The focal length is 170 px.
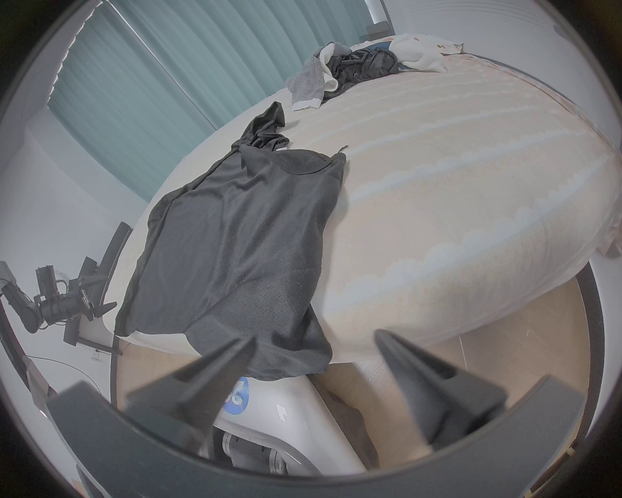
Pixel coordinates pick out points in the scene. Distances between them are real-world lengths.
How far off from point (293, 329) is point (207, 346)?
0.378 feet

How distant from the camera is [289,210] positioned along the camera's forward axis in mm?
167

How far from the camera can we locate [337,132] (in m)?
0.218

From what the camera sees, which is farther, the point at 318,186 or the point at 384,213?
the point at 318,186

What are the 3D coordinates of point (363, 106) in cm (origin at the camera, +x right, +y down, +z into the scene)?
(9.6, -25.8, 23.9)

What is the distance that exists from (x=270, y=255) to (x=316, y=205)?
57mm

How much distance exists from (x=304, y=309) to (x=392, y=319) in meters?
0.061

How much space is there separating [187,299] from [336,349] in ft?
0.596

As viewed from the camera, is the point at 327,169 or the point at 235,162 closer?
the point at 327,169

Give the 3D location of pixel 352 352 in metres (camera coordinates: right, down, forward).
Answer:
(0.034, 0.084, 0.122)

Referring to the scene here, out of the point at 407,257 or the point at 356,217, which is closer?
the point at 407,257

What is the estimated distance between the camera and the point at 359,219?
13.0 cm

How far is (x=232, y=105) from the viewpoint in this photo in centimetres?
116.8

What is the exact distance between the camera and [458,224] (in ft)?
0.304

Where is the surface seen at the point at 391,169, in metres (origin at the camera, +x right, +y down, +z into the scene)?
(0.077, -0.075, 0.141)

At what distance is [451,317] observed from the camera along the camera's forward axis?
0.300 feet

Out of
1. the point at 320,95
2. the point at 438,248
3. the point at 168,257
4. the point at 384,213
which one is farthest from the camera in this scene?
the point at 320,95

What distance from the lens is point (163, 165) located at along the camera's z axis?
148.9cm

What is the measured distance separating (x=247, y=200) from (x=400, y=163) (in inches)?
7.19

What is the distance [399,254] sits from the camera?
105 millimetres

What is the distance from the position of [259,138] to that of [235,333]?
34.5 centimetres

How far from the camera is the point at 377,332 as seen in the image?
9.8 cm

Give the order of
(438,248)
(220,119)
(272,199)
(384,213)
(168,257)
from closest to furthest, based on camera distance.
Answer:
(438,248) → (384,213) → (272,199) → (168,257) → (220,119)
